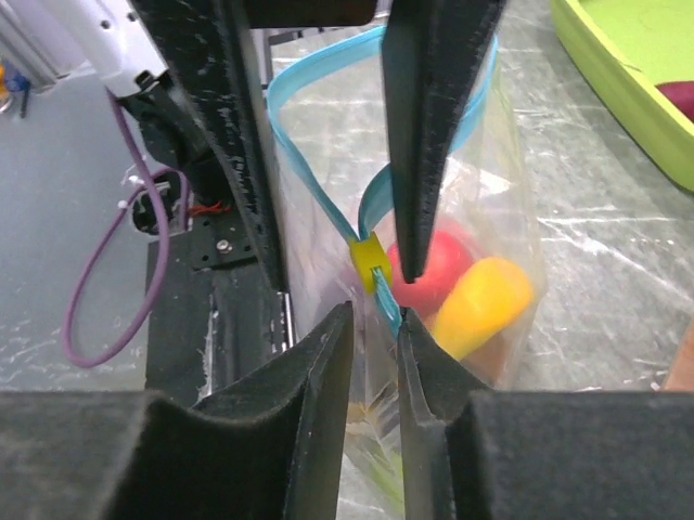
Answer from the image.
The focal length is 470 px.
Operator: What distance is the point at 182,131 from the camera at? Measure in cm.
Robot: ~37.3 centimeters.
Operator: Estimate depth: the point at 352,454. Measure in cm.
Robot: ~33.0 centimeters.
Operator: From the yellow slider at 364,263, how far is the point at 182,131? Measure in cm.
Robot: ~27.3 centimeters.
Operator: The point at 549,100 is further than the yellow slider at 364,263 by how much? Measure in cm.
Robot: ~31.6 centimeters.
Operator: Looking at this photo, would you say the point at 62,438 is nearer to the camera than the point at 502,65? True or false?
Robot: True.
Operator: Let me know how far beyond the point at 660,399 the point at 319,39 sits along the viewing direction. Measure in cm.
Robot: ~57.3 centimeters.
